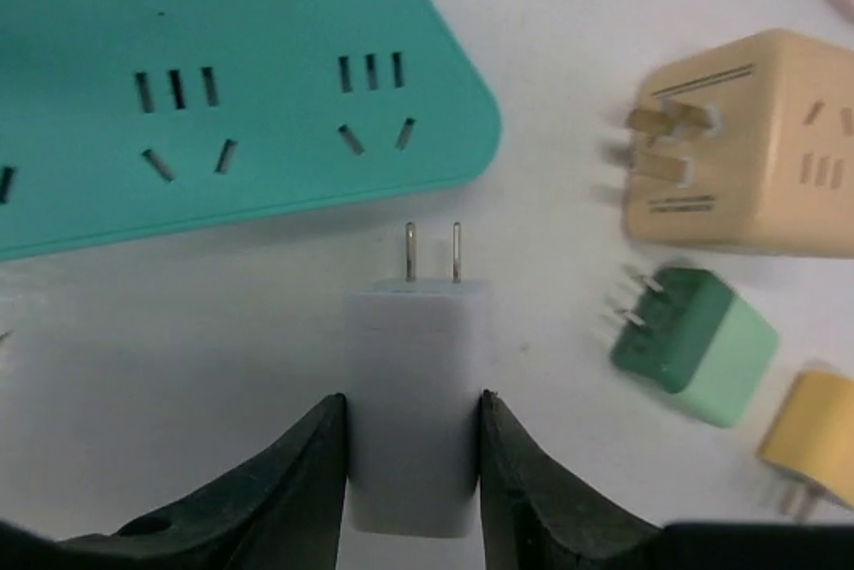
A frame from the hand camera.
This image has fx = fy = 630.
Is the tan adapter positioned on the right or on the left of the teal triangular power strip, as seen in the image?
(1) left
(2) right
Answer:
2
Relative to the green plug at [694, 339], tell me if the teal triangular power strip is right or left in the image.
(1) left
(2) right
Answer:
1
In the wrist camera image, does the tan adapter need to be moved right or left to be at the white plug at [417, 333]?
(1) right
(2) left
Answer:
2
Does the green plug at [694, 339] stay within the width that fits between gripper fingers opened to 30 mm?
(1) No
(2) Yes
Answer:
1
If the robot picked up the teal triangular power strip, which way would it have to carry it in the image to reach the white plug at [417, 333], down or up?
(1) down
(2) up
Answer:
1
